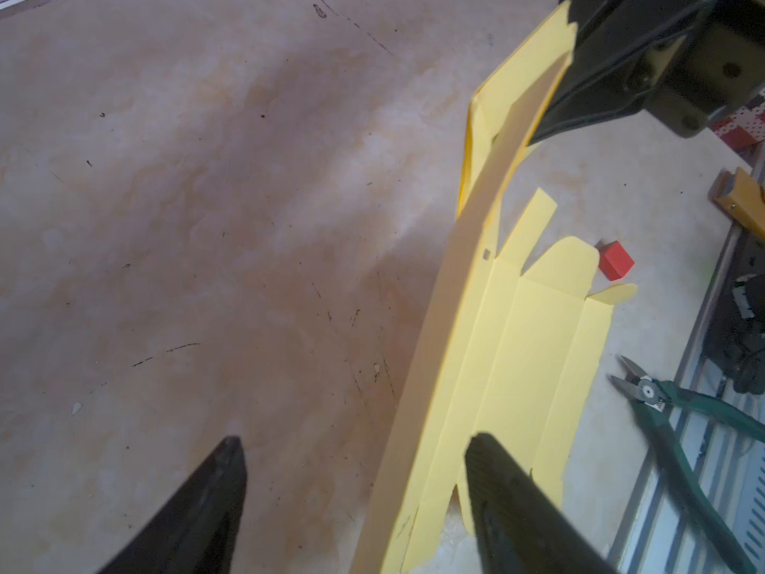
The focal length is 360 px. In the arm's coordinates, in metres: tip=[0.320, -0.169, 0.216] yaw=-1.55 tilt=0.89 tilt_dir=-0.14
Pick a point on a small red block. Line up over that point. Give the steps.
Small red block: pixel (617, 263)
Where the gripper would land: (304, 430)
Gap right in the image: about 0.331 m
Gap up in the image: about 0.154 m
Image right, in the arm's axes = (cos(yaw), sin(yaw)) = (cos(-1.55), sin(-1.55)) = (0.021, -1.000)
Image up, in the arm's axes = (-sin(yaw), cos(yaw)) = (1.000, 0.021)
Move = gap right * image right + gap up * image up = 0.331 * (0.021, -1.000) + 0.154 * (1.000, 0.021) = (0.161, -0.328) m
New position = tip + move = (0.320, -0.169) + (0.161, -0.328) = (0.481, -0.497) m
Distance to move = sqrt(0.161^2 + (-0.328)^2) = 0.365 m
Lined up already (within 0.02 m)? 0.365 >= 0.02, so no
